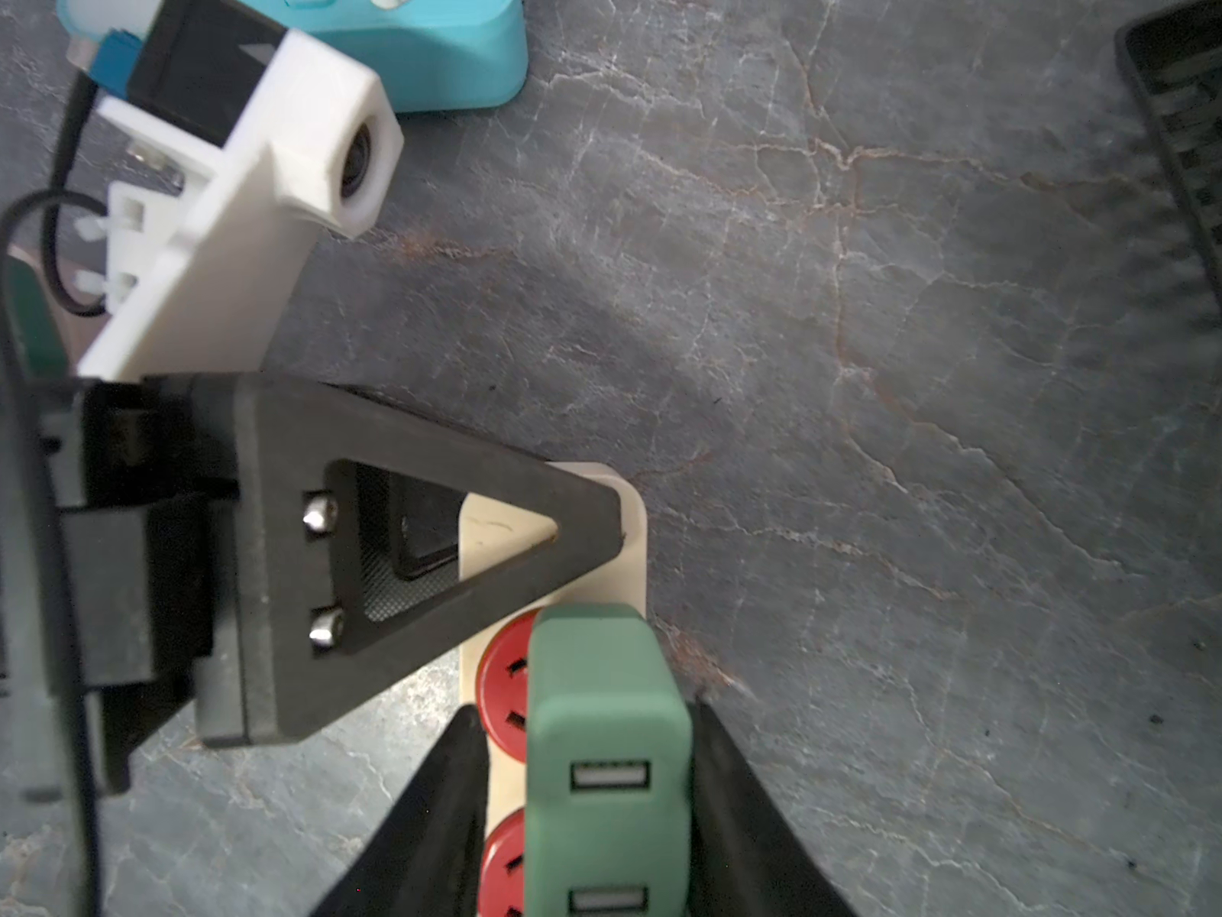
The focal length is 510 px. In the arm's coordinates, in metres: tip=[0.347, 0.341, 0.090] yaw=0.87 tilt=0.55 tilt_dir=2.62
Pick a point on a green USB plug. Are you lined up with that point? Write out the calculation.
Green USB plug: at (602, 716)
Where the gripper would land: (578, 741)
Offset right in the image: about 0.005 m
Offset up in the image: about 0.011 m
Image right, in the arm's axes = (cos(yaw), sin(yaw)) = (cos(0.87), sin(0.87)) = (0.645, 0.764)
Image up, in the arm's axes = (-sin(yaw), cos(yaw)) = (-0.764, 0.645)
Move = offset right * image right + offset up * image up = 0.005 * (0.645, 0.764) + 0.011 * (-0.764, 0.645) = (-0.005, 0.011) m
Goal = tip + move = (0.347, 0.341) + (-0.005, 0.011) = (0.342, 0.352) m
Distance to move = sqrt((-0.005)^2 + 0.011^2) = 0.012 m
Lined up (within 0.02 m)? 0.012 < 0.02, so yes
